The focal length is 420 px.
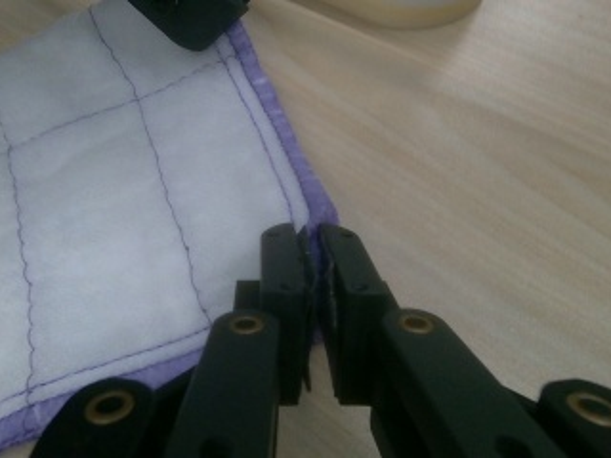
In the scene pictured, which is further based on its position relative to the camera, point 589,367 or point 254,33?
point 254,33

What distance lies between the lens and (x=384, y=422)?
69mm

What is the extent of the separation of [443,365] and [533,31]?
0.155 meters

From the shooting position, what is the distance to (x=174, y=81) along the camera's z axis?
0.489 ft

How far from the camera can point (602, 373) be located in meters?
0.114

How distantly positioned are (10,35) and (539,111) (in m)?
0.206

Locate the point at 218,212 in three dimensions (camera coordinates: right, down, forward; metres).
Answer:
(-0.023, -0.004, 0.109)

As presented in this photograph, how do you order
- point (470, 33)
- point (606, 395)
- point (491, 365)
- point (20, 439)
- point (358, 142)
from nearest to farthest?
point (606, 395), point (20, 439), point (491, 365), point (358, 142), point (470, 33)

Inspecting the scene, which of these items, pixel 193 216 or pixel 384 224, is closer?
pixel 193 216

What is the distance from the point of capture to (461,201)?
0.439ft

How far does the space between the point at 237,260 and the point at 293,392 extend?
37mm

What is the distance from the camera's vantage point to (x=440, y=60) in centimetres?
15.7

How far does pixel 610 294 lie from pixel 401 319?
8.7cm

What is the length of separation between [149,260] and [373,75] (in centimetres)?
10.4

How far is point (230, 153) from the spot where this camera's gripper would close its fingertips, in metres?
0.037

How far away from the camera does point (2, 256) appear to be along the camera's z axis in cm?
11.9

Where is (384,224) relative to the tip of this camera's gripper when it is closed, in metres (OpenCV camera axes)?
(0.026, -0.008, 0.017)

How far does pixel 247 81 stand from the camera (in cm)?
14.8

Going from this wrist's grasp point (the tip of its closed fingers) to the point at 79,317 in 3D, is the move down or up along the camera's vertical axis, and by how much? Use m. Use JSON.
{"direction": "down", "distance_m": 0.019}

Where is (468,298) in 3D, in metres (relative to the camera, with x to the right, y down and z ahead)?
(0.045, 0.020, 0.121)

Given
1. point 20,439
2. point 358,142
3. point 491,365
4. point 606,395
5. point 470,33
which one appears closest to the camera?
point 606,395

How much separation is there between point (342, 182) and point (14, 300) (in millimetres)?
106

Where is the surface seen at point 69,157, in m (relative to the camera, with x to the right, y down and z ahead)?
(-0.081, -0.025, 0.135)

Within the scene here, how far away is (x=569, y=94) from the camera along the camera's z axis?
0.498 ft

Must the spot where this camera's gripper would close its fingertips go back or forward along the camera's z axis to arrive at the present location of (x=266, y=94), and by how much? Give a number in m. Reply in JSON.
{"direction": "forward", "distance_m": 0.033}

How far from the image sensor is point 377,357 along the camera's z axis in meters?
0.071

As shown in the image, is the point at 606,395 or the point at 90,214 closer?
the point at 606,395
